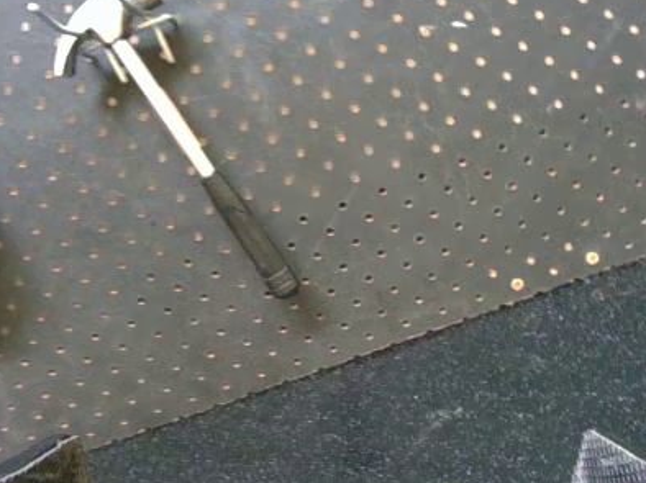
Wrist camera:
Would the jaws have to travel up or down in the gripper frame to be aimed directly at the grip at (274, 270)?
Down.
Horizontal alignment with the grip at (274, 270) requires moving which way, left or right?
Left.
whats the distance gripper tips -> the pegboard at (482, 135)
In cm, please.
26.8 cm.
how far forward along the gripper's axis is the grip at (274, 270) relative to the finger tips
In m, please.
0.225 m.
